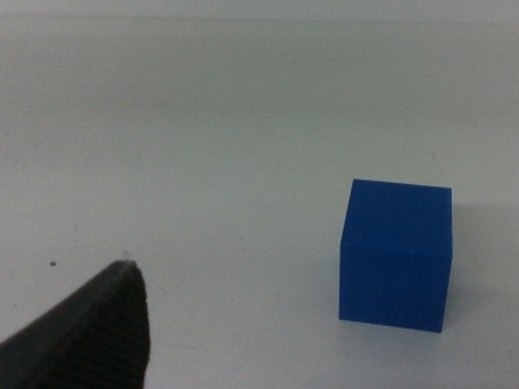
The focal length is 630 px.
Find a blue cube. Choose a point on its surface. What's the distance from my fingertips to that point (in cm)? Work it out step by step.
Where the fingertips would meet: at (342, 308), depth: about 11.9 cm
Blue cube: at (394, 254), depth: about 27.7 cm
Forward = object depth - fingertip depth = 27.7 - 11.9 = 15.8 cm
Right of the fingertips: about 3.1 cm
Down from the fingertips: about 1.9 cm
Straight-line distance = sqrt(forward^2 + right^2 + down^2) = sqrt(15.8^2 + 3.1^2 + 1.9^2) = 16.2 cm
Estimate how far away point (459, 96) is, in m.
0.506
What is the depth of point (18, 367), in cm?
7.8
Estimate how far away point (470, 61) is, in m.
0.560
